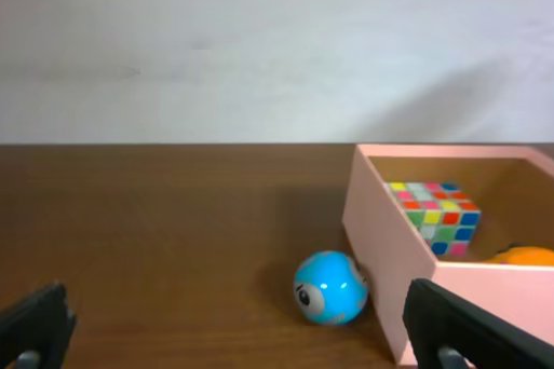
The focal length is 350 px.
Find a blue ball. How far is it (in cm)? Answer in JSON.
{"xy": [330, 287], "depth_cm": 26.7}
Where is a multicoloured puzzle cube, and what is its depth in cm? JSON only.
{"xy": [443, 214], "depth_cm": 34.6}
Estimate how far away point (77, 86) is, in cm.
57.6
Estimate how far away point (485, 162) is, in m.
0.384
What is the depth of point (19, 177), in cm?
50.8
